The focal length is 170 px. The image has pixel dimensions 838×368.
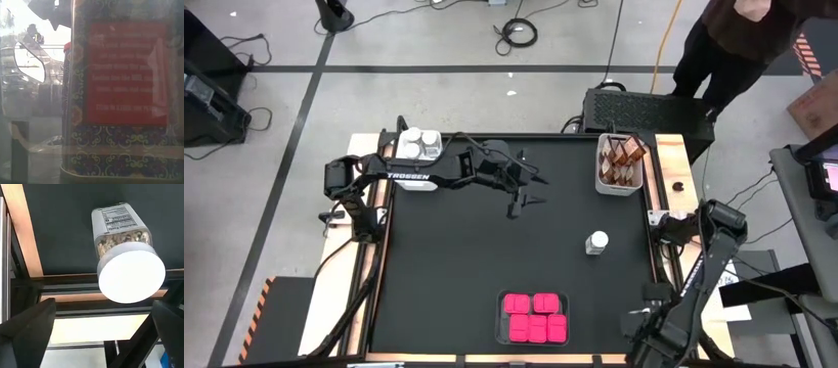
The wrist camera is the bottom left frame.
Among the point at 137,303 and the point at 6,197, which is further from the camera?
the point at 137,303

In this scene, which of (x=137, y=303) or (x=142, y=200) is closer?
(x=142, y=200)

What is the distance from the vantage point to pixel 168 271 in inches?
9.19

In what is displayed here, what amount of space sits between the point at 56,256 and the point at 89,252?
0.04 m

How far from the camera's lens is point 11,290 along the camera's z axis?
21.7 cm

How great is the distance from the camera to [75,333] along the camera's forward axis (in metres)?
0.29

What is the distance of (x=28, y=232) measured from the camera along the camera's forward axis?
0.638 ft

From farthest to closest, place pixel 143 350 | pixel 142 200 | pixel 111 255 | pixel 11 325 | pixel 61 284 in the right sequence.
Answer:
1. pixel 61 284
2. pixel 142 200
3. pixel 143 350
4. pixel 111 255
5. pixel 11 325

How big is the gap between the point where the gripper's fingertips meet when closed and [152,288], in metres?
0.03

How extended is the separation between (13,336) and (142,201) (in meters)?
0.18

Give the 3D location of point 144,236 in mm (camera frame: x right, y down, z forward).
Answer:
(37, -28, 116)

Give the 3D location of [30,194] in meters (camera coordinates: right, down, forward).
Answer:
(-0.063, -0.084, 0.170)

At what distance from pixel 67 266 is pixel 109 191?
10.5 centimetres

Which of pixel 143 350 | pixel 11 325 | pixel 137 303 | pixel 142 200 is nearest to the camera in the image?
pixel 11 325

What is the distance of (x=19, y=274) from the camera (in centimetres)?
23.0

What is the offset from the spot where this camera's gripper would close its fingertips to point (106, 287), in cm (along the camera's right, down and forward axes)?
(0.0, -1.1, 0.3)

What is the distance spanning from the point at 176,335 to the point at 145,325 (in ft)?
0.32

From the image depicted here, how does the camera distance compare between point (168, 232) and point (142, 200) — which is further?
point (168, 232)

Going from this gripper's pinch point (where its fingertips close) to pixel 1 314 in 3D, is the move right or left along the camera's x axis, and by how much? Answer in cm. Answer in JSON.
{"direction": "left", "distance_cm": 9.7}

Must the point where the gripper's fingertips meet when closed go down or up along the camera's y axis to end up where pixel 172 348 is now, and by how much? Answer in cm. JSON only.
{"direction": "down", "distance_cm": 1.9}

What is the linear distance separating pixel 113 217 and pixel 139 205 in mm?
55

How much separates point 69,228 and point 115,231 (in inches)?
3.38

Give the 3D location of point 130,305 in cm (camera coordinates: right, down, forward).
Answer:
(5.8, 4.5, 25.3)

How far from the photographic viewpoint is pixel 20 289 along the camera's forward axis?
0.22m

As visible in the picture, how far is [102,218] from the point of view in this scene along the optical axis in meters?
0.15

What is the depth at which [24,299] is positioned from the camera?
8.17 inches

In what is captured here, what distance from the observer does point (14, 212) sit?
0.18 meters
